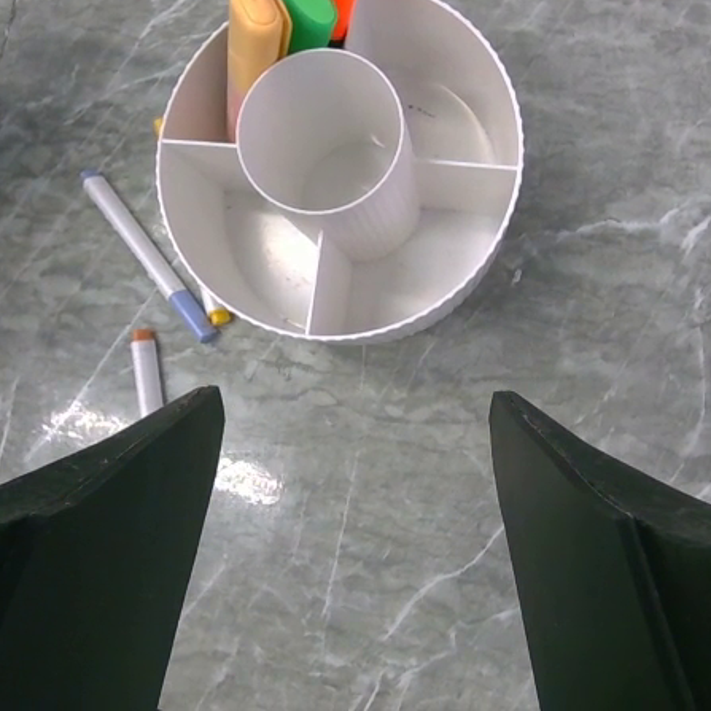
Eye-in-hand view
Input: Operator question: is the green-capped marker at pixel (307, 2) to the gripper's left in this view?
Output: Yes.
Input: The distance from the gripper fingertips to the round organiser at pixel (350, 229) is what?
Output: Looks like 112 mm.
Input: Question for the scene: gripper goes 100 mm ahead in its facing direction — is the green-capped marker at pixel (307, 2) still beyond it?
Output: Yes.
